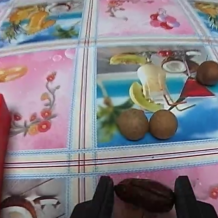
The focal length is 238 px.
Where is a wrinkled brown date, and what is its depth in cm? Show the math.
Pixel: (144, 196)
Edge pixels: (139, 208), (150, 179)
Size in the image = √((150 - 139)² + (208 - 179)²) = 31 px
True size ≈ 1.6 cm
Depth = focal length × true size / size in the image = 238 × 1.6 / 31 = 12.3 cm
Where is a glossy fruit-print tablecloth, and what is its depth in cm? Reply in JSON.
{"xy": [37, 101], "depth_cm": 19.7}
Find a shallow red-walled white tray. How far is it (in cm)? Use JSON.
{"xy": [0, 136], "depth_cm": 15.1}
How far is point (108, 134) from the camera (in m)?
0.181
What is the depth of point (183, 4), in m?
0.339
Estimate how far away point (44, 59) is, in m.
0.233
